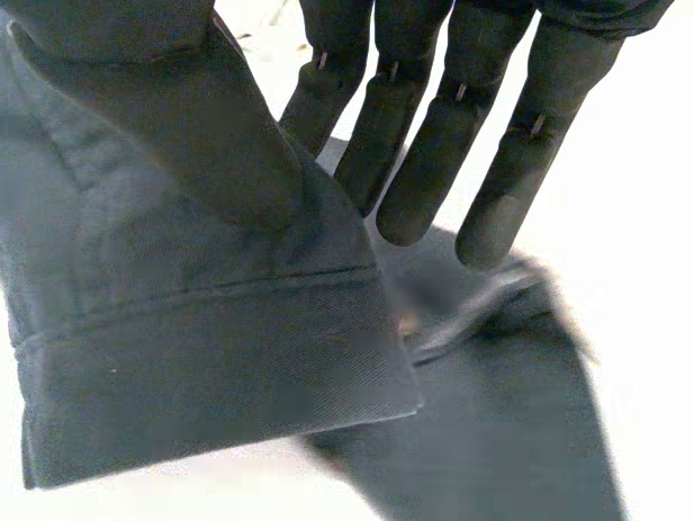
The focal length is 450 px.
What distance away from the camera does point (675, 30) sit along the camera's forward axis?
0.538m

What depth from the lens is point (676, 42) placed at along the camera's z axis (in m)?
0.539

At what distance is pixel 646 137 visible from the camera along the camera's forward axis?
0.562m

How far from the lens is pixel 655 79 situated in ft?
1.815
